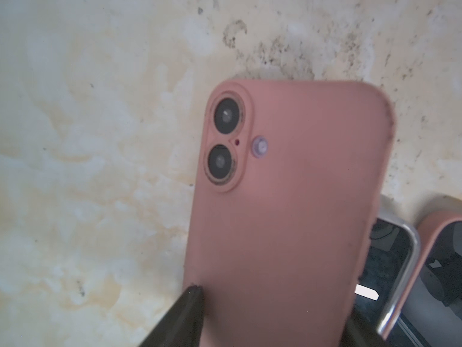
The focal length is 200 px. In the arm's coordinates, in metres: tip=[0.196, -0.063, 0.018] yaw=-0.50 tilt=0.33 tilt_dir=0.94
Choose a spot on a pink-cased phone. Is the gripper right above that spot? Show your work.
Pink-cased phone: pixel (439, 219)
Going straight down, the gripper lands at: (254, 274)
Error right in the picture ~ 0.090 m
Error up in the picture ~ 0.029 m
Picture right, in the arm's axes = (cos(yaw), sin(yaw)) = (cos(-0.50), sin(-0.50)) = (0.878, -0.479)
Picture up, in the arm's axes = (-sin(yaw), cos(yaw)) = (0.479, 0.878)
Move = error right * picture right + error up * picture up = 0.090 * (0.878, -0.479) + 0.029 * (0.479, 0.878) = (0.093, -0.018) m
Goal = tip + move = (0.196, -0.063) + (0.093, -0.018) = (0.289, -0.081) m
Distance to move = sqrt(0.093**2 + (-0.018)**2) = 0.095 m
Lined up (within 0.02 m)? 0.095 >= 0.02, so no
